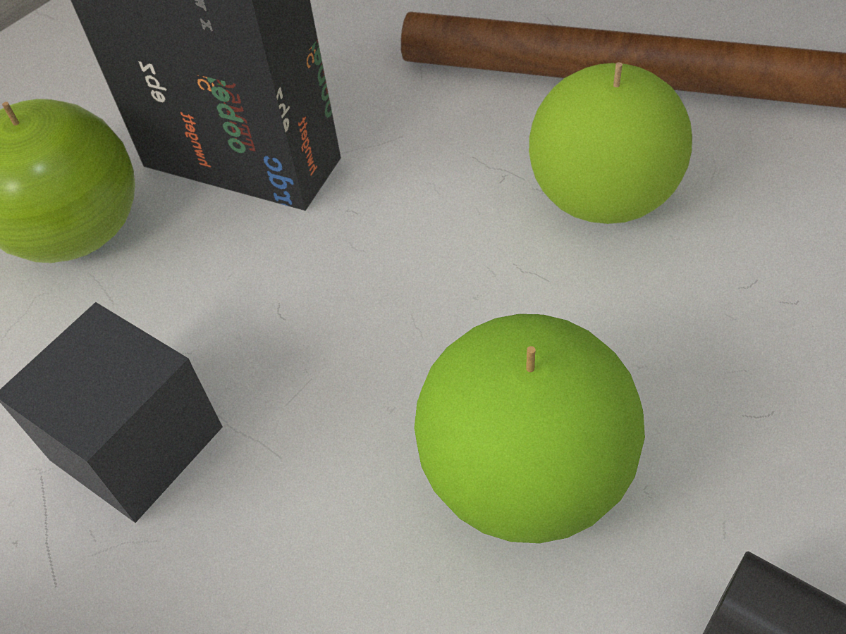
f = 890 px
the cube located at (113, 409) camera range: 30.0 cm
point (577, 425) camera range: 26.4 cm
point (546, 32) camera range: 44.2 cm
